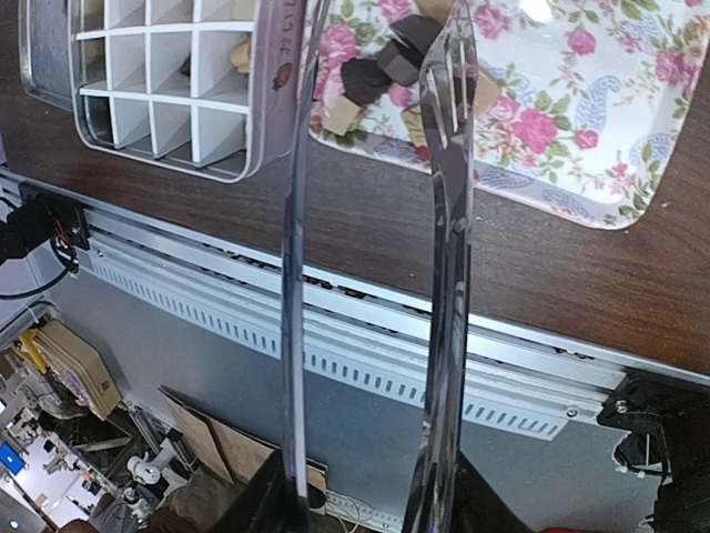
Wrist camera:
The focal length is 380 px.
Measured against the claw, the pink floral tray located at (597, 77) lies right.
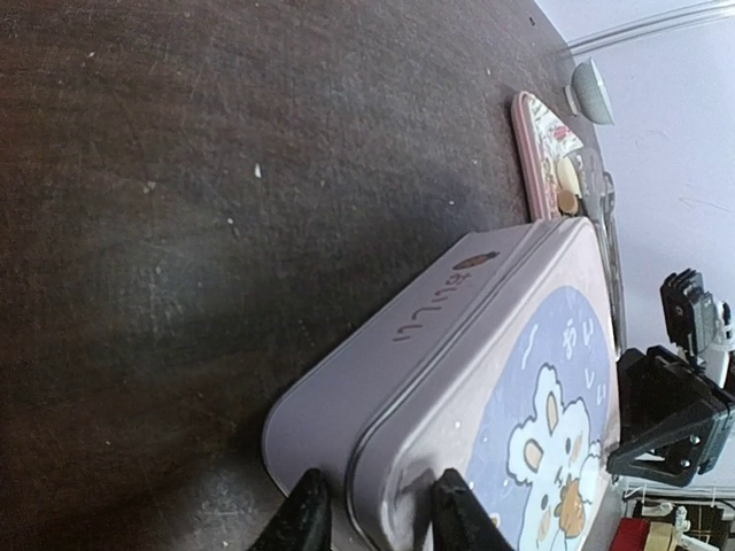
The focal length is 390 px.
Measured against the claw, the lid located at (511, 406) lies right.
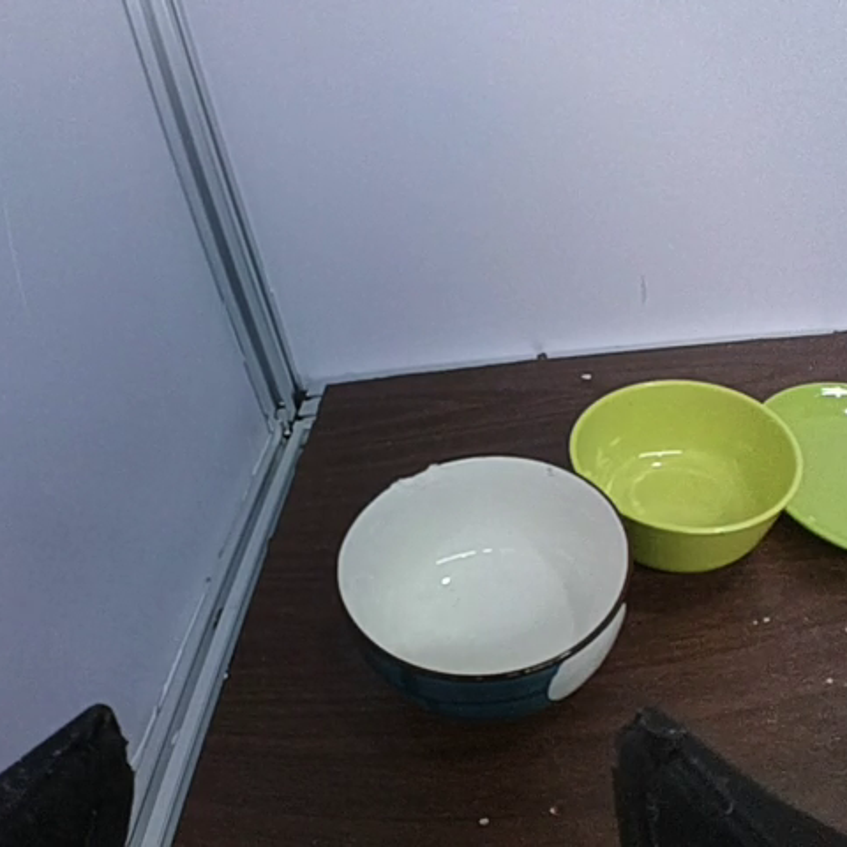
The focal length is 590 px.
Measured against the claw, the white bowl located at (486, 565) lies right.
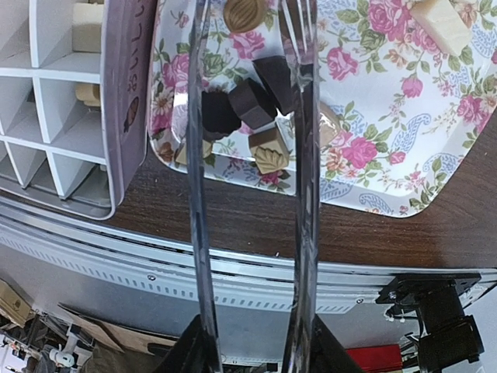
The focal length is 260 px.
Measured against the claw, the pink floral tray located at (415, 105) lies right.
